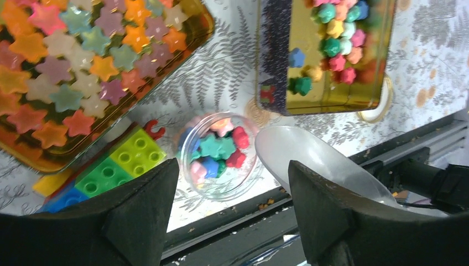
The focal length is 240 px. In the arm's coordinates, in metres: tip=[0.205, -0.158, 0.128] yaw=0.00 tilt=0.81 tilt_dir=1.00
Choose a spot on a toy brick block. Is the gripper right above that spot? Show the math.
Toy brick block: pixel (116, 169)
Going straight down, the gripper lands at: (195, 142)
Gap right in the picture ≈ -0.063 m
Gap up in the picture ≈ -0.015 m
Picture right, in the arm's axes = (cos(yaw), sin(yaw)) = (cos(0.00), sin(0.00)) = (1.000, 0.000)
Picture up, in the arm's axes = (-sin(yaw), cos(yaw)) = (0.000, 1.000)
Move = gap right * picture right + gap up * picture up = -0.063 * (1.000, 0.000) + (-0.015) * (0.000, 1.000) = (-0.063, -0.015) m
New position = tip + move = (0.205, -0.158) + (-0.063, -0.015) = (0.142, -0.173) m
Distance to move = sqrt((-0.063)^2 + (-0.015)^2) = 0.065 m
Lined up (within 0.02 m)? 0.065 >= 0.02, so no
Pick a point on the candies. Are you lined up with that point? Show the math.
Candies: pixel (337, 47)
Going straight down, the gripper lands at: (195, 142)
Gap right in the picture ≈ 0.210 m
Gap up in the picture ≈ 0.096 m
Picture right, in the arm's axes = (cos(yaw), sin(yaw)) = (cos(0.00), sin(0.00)) = (1.000, 0.000)
Picture up, in the arm's axes = (-sin(yaw), cos(yaw)) = (0.000, 1.000)
Move = gap right * picture right + gap up * picture up = 0.210 * (1.000, 0.000) + 0.096 * (0.000, 1.000) = (0.210, 0.096) m
New position = tip + move = (0.205, -0.158) + (0.210, 0.096) = (0.415, -0.062) m
Distance to move = sqrt(0.210^2 + 0.096^2) = 0.231 m
Lined up (within 0.02 m)? 0.231 >= 0.02, so no
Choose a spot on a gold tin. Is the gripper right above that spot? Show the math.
Gold tin: pixel (321, 95)
Going straight down, the gripper lands at: (195, 142)
Gap right in the picture ≈ 0.205 m
Gap up in the picture ≈ 0.034 m
Picture right, in the arm's axes = (cos(yaw), sin(yaw)) = (cos(0.00), sin(0.00)) = (1.000, 0.000)
Picture up, in the arm's axes = (-sin(yaw), cos(yaw)) = (0.000, 1.000)
Move = gap right * picture right + gap up * picture up = 0.205 * (1.000, 0.000) + 0.034 * (0.000, 1.000) = (0.205, 0.034) m
New position = tip + move = (0.205, -0.158) + (0.205, 0.034) = (0.410, -0.124) m
Distance to move = sqrt(0.205^2 + 0.034^2) = 0.208 m
Lined up (within 0.02 m)? 0.208 >= 0.02, so no
